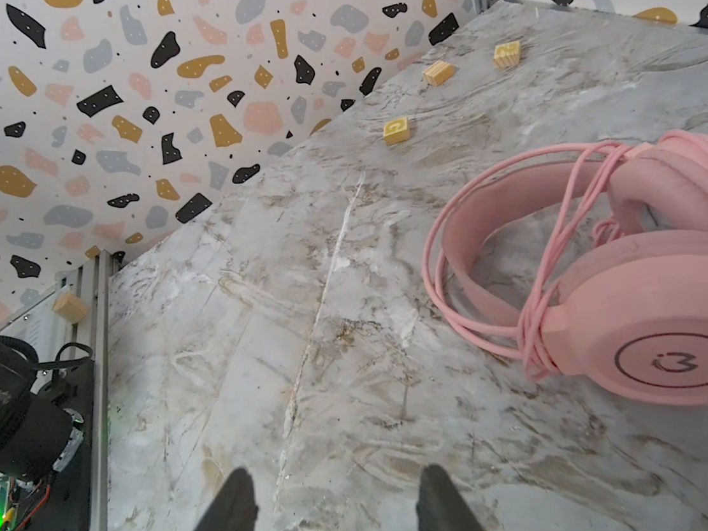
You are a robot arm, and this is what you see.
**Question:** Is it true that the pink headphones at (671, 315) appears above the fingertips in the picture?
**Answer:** Yes.

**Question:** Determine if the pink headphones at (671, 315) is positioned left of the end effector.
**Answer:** No

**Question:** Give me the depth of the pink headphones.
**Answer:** It's about 194 millimetres away.

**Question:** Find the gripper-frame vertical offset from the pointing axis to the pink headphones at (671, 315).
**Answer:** The gripper should go 27 millimetres down.

